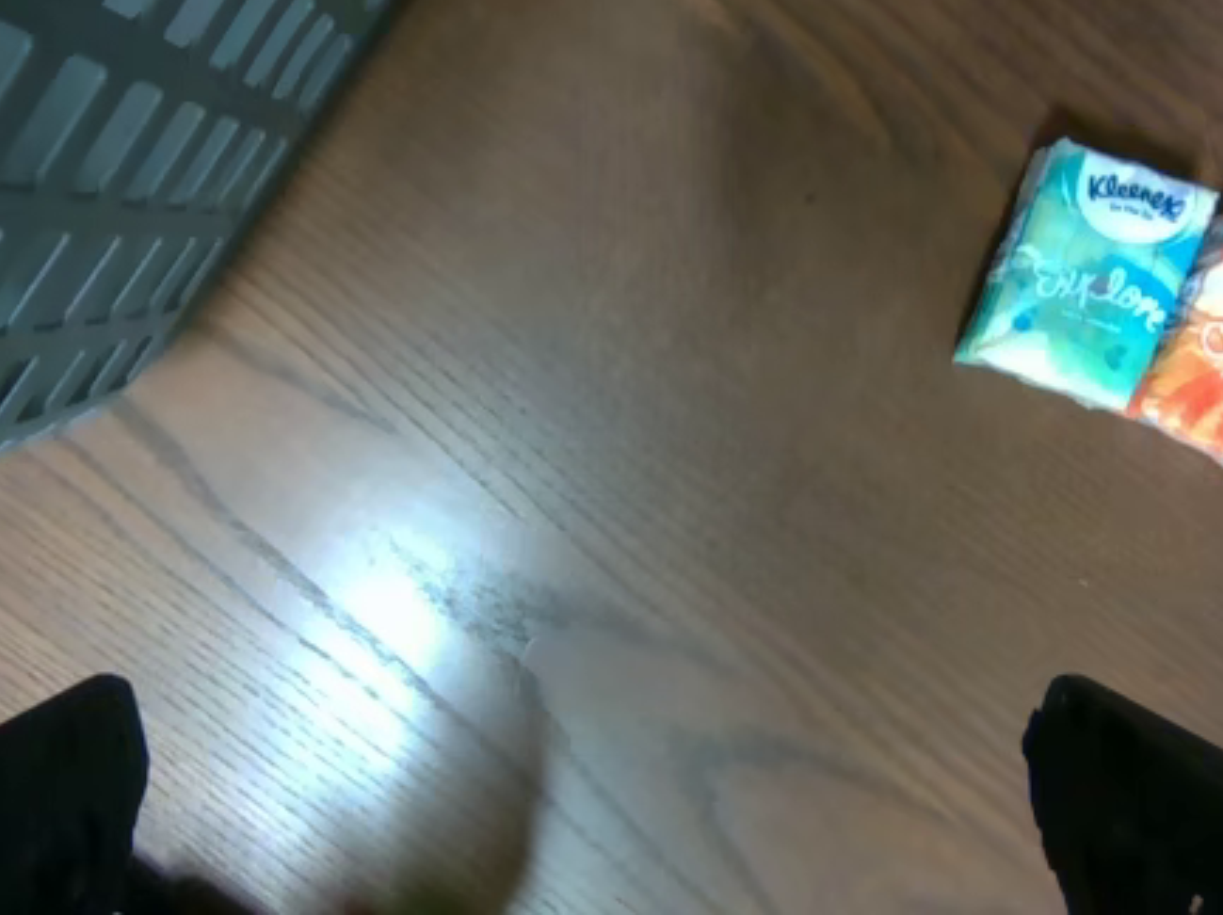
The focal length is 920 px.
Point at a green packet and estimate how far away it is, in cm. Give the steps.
Position in the image: (1074, 312)
Edges: (1046, 387), (1128, 161)
Span in the image = sqrt((1128 - 1046)^2 + (387 - 161)^2) = 240 px
Actual span ≈ 7.3 cm
Distance = focal length * actual span / span in the image = 920 * 7.3 / 240 = 28.0 cm
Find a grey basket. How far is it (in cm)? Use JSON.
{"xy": [1, 86], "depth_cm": 15.1}
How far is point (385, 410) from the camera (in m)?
0.331
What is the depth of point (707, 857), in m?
0.341
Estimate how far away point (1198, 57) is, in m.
0.302
